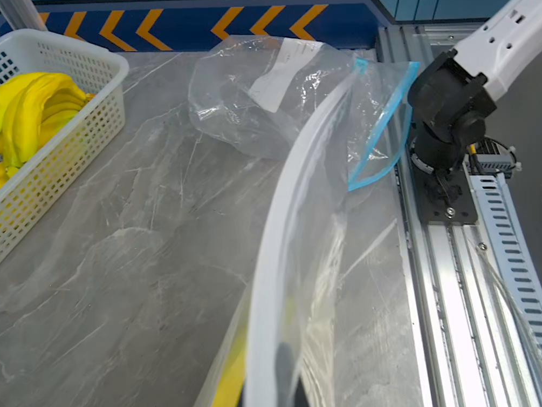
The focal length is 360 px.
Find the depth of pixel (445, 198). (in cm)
47.4 cm.

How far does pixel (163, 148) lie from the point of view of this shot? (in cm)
56.8 cm.

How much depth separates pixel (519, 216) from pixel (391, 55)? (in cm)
17.3 cm.

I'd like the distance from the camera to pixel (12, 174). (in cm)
45.5 cm.

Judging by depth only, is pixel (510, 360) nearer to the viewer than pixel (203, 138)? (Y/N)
Y.

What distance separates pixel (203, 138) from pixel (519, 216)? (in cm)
45.3 cm.

